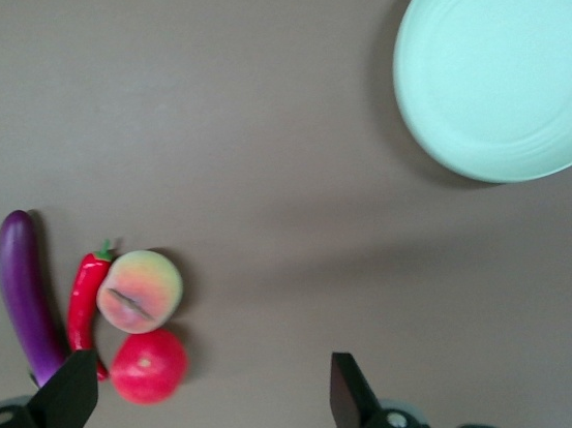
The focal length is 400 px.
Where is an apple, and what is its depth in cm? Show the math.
Position in the image: (149, 366)
Edges: (127, 399), (171, 333)
Apparent span = sqrt((171 - 127)^2 + (399 - 333)^2) = 79 px
Real span: about 7.7 cm
Distance = focal length * real span / apparent span = 400 * 7.7 / 79 = 39.0 cm
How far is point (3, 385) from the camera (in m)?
0.488
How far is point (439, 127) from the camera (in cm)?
38.7
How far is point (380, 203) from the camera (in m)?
0.417
